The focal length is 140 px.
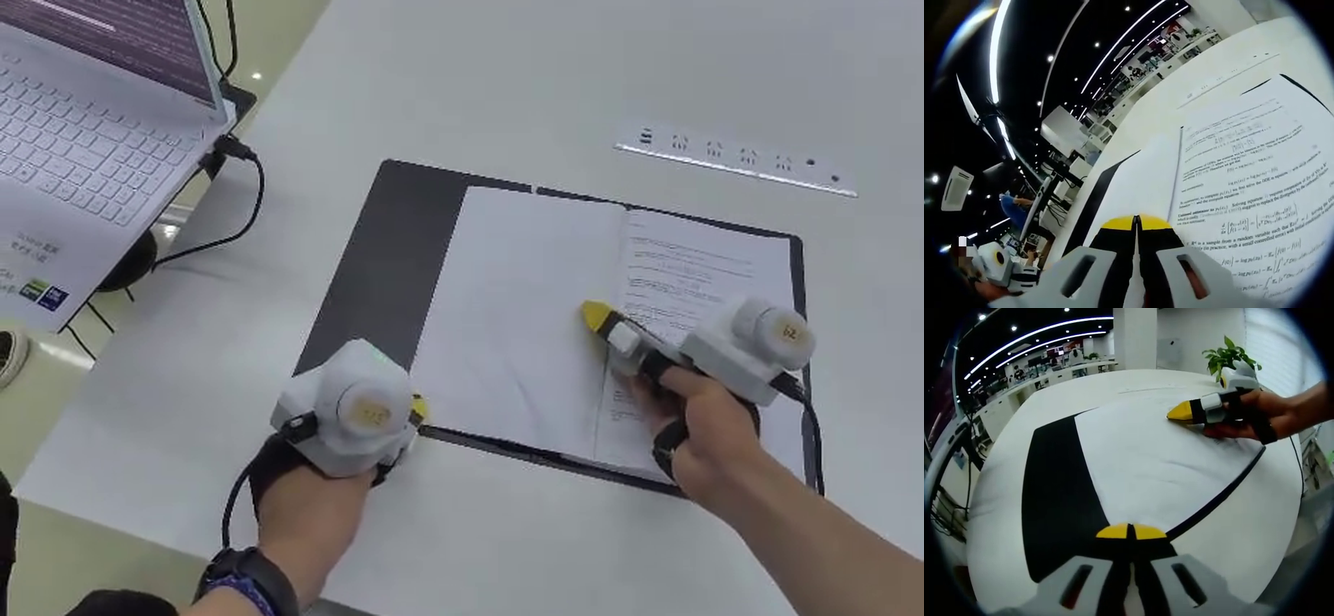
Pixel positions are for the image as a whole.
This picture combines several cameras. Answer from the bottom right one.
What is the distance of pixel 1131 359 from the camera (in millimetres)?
2144

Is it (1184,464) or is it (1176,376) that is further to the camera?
(1176,376)

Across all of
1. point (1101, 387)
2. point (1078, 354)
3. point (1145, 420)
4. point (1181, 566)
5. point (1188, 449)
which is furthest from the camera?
point (1078, 354)

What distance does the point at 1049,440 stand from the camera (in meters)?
0.23

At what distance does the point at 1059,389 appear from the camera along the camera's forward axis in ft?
1.82

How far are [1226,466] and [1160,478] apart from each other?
0.10m

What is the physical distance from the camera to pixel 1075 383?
0.61 m

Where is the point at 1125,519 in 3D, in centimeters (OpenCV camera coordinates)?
(-0.5, 5.7, 12.6)

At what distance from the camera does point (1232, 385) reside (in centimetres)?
14.6

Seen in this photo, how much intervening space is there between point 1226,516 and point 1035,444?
1.117 feet

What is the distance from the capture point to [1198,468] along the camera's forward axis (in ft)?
0.54

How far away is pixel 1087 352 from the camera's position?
15.716 ft

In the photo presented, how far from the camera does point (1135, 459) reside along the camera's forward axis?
0.595 feet

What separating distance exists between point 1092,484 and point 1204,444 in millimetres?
180

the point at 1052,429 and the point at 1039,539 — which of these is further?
the point at 1052,429

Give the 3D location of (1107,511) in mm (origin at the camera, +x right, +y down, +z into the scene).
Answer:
(-24, 52, 133)

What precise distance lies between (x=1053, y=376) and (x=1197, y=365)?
104.30 inches
